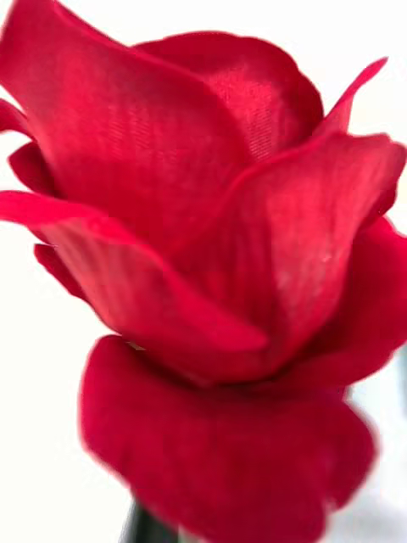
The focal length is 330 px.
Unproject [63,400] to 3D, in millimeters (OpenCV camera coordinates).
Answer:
(-44, 41, 106)

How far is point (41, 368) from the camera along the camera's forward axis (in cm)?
10.6

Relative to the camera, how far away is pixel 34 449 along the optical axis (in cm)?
10.6

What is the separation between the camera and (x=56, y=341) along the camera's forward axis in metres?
0.106

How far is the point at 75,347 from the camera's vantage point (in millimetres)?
106

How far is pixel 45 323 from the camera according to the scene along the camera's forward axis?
0.349 feet

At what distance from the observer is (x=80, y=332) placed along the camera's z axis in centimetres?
10.6

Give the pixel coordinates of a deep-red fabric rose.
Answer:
(211, 280)

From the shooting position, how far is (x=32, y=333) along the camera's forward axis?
4.18 inches

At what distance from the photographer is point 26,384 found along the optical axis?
0.348ft
